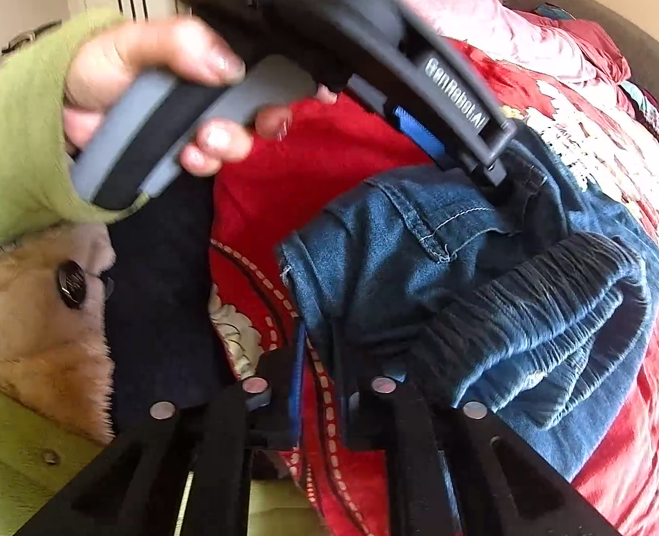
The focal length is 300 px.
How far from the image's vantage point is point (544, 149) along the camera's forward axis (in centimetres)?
14.6

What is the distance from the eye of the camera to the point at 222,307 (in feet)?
0.585

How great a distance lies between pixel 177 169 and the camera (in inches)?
4.16

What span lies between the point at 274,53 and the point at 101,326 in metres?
0.154

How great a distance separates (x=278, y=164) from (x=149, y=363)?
157 millimetres

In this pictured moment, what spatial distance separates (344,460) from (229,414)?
3.59 inches

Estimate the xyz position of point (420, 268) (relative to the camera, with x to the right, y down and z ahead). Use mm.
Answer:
(40, 1, 126)

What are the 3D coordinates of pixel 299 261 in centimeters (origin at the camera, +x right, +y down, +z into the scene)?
(-1.2, -0.3, 12.6)

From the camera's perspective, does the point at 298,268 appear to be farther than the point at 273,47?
Yes

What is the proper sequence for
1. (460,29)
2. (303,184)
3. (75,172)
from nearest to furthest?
(75,172)
(303,184)
(460,29)

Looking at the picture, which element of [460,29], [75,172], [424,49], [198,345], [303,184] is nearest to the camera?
[424,49]

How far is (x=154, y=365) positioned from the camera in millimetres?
141

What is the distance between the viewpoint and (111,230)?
0.169 meters

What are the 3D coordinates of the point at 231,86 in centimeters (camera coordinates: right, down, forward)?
(-3.5, -6.5, 9.0)

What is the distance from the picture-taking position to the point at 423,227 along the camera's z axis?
12.9cm

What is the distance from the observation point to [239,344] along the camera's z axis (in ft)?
0.557

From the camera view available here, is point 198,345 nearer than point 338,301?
No

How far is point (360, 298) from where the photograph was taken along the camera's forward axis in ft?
0.408

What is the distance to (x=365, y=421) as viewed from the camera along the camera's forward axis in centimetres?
7.4

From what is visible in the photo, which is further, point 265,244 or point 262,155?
point 262,155

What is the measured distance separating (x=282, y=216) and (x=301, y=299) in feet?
0.256

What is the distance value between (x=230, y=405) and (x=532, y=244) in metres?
0.154

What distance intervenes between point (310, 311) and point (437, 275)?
0.190 ft
